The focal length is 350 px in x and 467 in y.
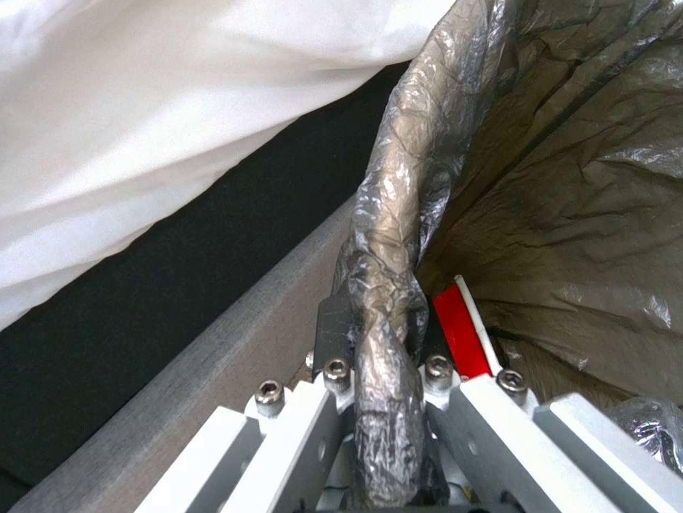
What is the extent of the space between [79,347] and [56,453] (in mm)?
84

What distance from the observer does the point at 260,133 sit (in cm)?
30.0

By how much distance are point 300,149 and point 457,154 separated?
9.45 inches

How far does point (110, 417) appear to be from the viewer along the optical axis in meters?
0.32

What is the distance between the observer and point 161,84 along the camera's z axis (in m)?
0.22

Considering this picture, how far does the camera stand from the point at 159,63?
0.703 feet

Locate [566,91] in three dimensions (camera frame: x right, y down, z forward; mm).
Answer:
(118, -65, 182)

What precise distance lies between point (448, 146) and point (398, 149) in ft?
0.09

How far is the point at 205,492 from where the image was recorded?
0.229 ft

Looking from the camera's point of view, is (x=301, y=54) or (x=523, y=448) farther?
(x=301, y=54)

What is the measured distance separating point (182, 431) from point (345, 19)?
32.4cm

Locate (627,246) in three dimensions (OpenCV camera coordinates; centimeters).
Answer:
(17.3, -0.5, 21.0)

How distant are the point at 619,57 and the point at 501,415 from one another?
0.556ft

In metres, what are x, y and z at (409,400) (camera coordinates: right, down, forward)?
(0.017, 0.027, 0.087)

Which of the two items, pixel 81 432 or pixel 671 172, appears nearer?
pixel 671 172

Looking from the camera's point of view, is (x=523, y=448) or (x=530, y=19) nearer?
(x=523, y=448)

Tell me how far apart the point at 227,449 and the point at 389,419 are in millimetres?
38

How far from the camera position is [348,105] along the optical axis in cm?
37.5

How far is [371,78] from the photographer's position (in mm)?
385

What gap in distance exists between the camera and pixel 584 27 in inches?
6.25

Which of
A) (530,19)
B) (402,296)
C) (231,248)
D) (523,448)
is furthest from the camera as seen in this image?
(231,248)

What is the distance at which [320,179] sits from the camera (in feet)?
1.31

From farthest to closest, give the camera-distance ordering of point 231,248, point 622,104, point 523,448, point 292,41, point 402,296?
point 231,248
point 292,41
point 622,104
point 402,296
point 523,448
